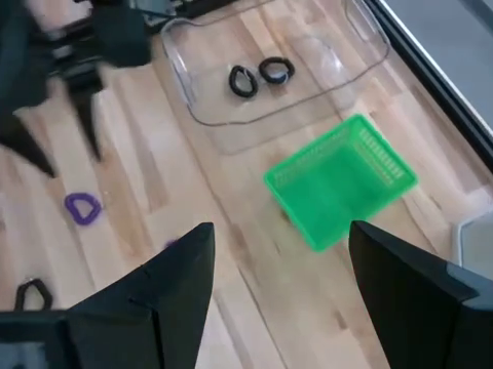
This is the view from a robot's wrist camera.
The purple spring keychain at (79, 196), left of the hand or right of it? left
vertical offset of the black keychain at (275, 80) from the tool axis in the gripper frame, in centimeters? Positive means down. -2.4
Report the depth value at the purple spring keychain at (79, 196). Use centimeters. 46.4
